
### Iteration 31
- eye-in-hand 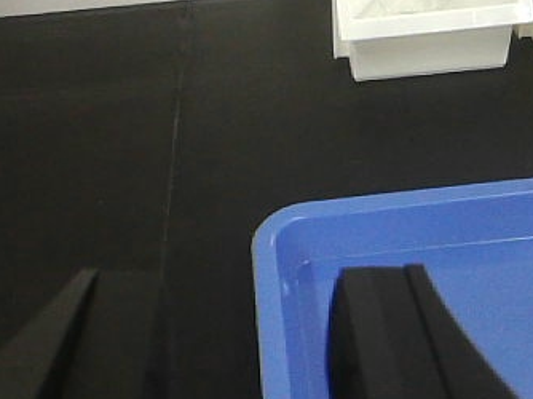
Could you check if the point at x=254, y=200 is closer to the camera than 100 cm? yes
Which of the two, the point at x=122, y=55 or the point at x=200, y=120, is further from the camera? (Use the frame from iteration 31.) the point at x=122, y=55

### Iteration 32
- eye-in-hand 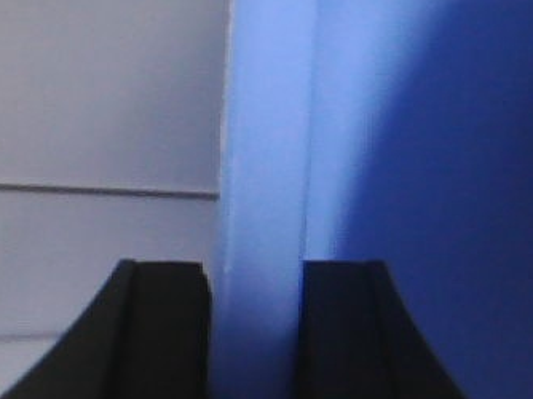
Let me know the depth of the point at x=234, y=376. 9.3 cm
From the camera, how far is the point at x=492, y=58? 18.1 cm
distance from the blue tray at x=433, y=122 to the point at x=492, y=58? 2.0 cm
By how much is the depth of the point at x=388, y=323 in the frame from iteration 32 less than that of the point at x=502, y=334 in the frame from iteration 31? 35.7 cm
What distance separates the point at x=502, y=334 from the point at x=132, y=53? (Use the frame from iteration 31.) 45.1 cm
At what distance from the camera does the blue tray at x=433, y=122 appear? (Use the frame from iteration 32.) 18.4 cm
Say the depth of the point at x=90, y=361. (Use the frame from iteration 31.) 9.3 cm
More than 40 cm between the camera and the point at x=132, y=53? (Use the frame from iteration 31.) yes
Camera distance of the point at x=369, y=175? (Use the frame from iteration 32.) 18.3 cm
